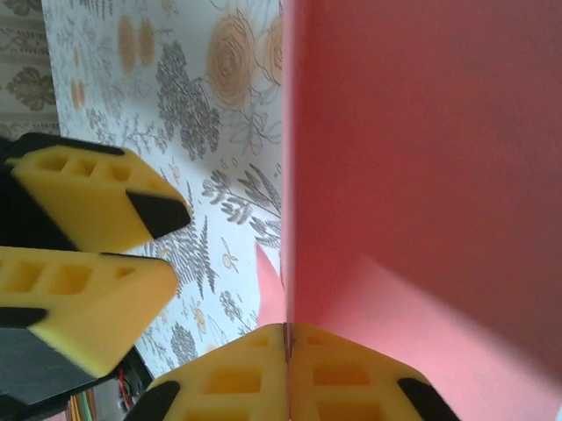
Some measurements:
The distance separating the surface at 166,168 and the surface at 64,128 is roughly 38.6 cm.
The depth of the surface at 59,200 is 13.1 cm.
The camera is separated from the surface at 461,333 by 9.7 cm.
